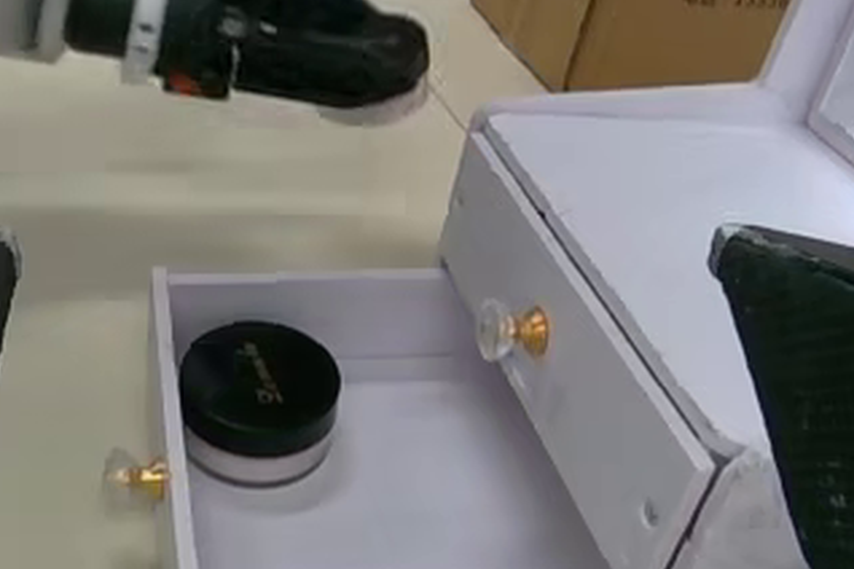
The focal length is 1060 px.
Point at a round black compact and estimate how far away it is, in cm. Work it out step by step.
Location: (261, 387)
Edges: (260, 323), (260, 487)
Size in the image = 487 - 323 = 164 px
Actual size ~ 5.3 cm
Distance from the camera = focal length * actual size / size in the image = 1060 * 5.3 / 164 = 34.3 cm
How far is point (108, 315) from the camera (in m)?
0.415
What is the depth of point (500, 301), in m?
0.302
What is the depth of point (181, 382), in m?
0.334
